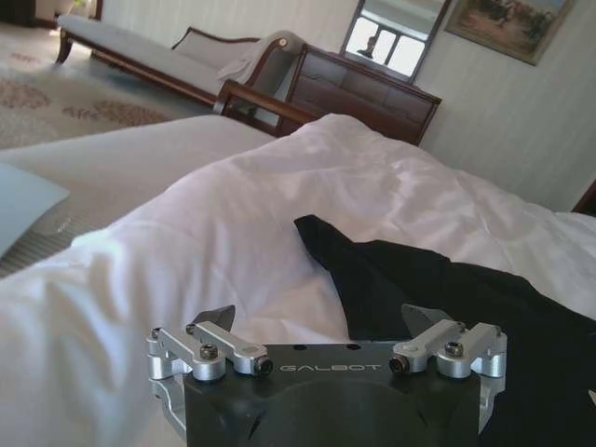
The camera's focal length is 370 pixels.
**Is it the case that point (221, 52) lies farther from the camera than the duvet located at (233, 213)?**
Yes

**Quick one: point (448, 236) nearer the lens than point (368, 65)?**
Yes

**Tell me if point (237, 22) is nearer to the camera than 1.5 metres.**
No

**How far off is point (149, 52) from whoever took this picture (m)?**
2.92

**Work out which of point (273, 35) and point (460, 104) is closer to the camera.**
point (273, 35)

**Measure how far the duvet located at (233, 213) and point (448, 236) are from each other. (in m)**
0.42

